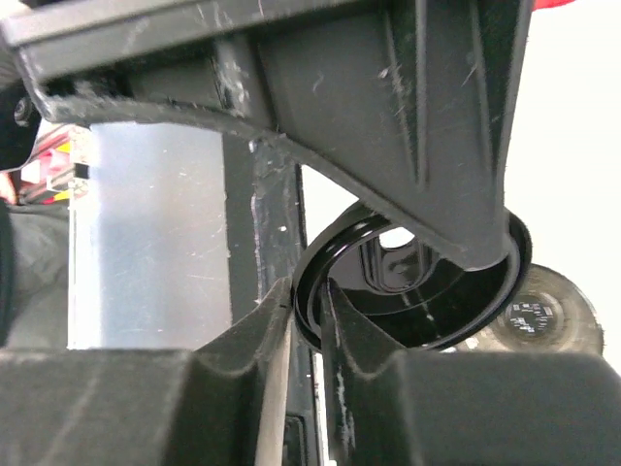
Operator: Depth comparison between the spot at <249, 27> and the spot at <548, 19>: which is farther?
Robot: Out of the spot at <249, 27> and the spot at <548, 19>, the one further from the camera is the spot at <548, 19>.
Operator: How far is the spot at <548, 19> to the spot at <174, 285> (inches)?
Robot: Measured point to point, the spot at <548, 19> and the spot at <174, 285> are 22 inches apart.
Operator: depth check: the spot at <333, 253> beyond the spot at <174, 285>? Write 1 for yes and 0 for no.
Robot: 0
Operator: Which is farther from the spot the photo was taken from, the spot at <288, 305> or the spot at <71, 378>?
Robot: Between the spot at <71, 378> and the spot at <288, 305>, the one that lies farther from the camera is the spot at <288, 305>.
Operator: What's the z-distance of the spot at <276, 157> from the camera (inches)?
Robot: Relative to the camera, the spot at <276, 157> sits at a depth of 19 inches.
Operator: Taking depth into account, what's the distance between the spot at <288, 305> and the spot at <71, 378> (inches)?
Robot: The actual distance between the spot at <288, 305> and the spot at <71, 378> is close to 4 inches.
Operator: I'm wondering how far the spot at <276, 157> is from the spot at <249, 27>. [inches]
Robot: The straight-line distance between the spot at <249, 27> and the spot at <276, 157> is 17 inches.
